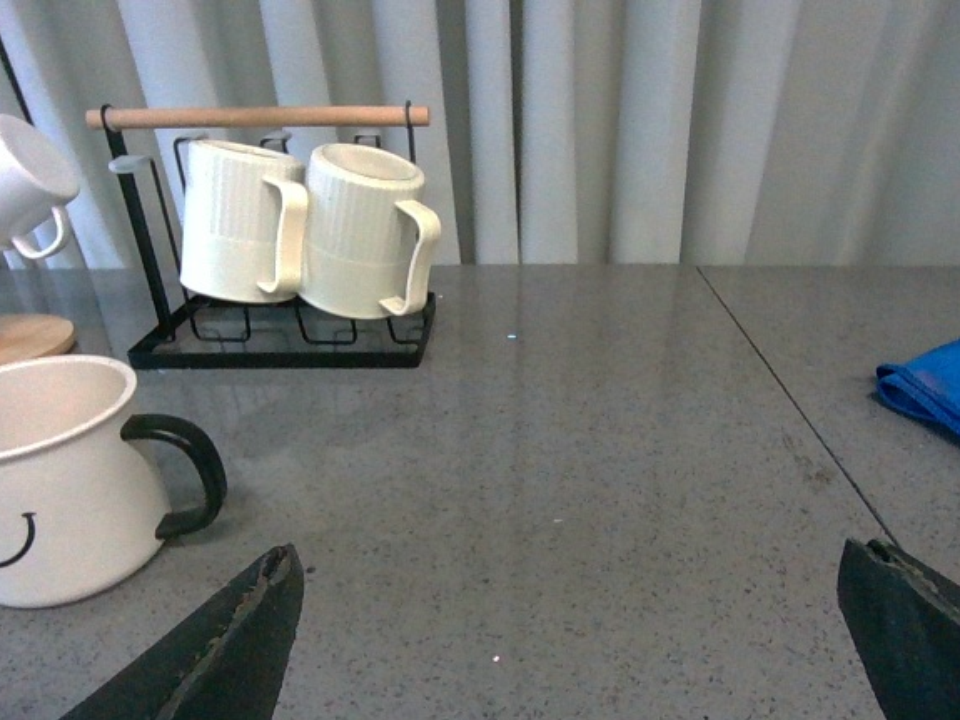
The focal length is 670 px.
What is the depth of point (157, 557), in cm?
33.1
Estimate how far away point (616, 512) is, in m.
0.358
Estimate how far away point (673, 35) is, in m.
0.607
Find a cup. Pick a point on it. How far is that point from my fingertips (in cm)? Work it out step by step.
Where the fingertips would meet: at (548, 558), depth ≈ 10.0 cm
Cup: at (67, 513), depth ≈ 27.7 cm
Ahead = object depth - fingertip depth = 27.7 - 10.0 = 17.7 cm
Right of the fingertips ≈ -18.8 cm
Down from the fingertips ≈ 2.2 cm
Total distance = sqrt(ahead^2 + right^2 + down^2) = sqrt(17.7^2 + (-18.8)^2 + 2.2^2) = 25.9 cm
